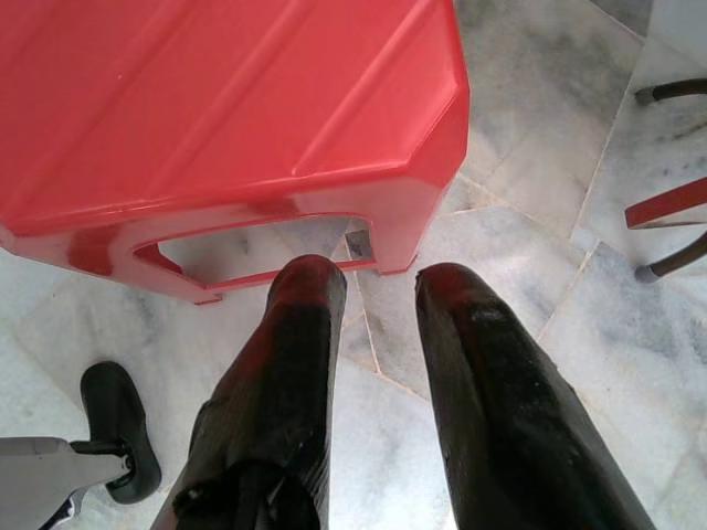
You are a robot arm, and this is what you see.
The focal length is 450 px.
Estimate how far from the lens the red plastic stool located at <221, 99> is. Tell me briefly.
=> Roughly 8.2 in from the viewpoint.
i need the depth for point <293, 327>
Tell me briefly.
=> Looks like 2.8 in.
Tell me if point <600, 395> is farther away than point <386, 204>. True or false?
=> true
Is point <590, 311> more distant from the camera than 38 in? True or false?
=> false
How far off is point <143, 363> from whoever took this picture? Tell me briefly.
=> Depth: 24.6 in.
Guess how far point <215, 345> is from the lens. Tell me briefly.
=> 24.7 in, roughly.
